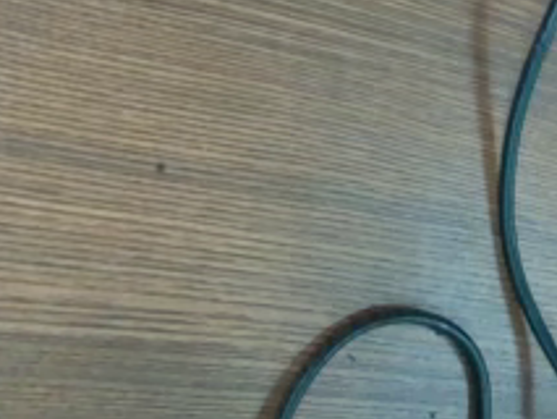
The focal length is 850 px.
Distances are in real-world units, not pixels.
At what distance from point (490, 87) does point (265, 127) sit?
9.1cm

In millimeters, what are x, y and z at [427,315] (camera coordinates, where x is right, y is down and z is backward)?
(56, 40, -313)

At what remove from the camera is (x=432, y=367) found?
1.047 ft

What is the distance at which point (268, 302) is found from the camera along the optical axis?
0.950 feet

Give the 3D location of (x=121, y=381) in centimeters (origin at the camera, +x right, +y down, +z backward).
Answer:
(-5.0, 5.6, -27.2)

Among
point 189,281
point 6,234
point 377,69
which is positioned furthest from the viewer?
point 377,69

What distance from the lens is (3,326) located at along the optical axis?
0.840 ft

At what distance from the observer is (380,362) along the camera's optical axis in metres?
0.309

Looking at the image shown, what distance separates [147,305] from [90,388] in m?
0.032

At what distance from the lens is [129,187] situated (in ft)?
0.878

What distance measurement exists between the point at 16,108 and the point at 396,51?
130mm

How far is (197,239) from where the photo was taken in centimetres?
27.8

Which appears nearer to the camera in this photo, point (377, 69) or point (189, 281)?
point (189, 281)

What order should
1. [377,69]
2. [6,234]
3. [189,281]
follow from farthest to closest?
1. [377,69]
2. [189,281]
3. [6,234]

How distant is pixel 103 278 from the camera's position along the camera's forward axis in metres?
0.267

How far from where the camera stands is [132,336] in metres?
0.272

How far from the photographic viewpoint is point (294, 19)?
28.4 cm

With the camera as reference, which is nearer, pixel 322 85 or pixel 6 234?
pixel 6 234

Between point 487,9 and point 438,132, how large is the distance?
49 mm

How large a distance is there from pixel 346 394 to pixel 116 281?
0.313 ft

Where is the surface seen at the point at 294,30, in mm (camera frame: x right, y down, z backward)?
(5, -58, -285)
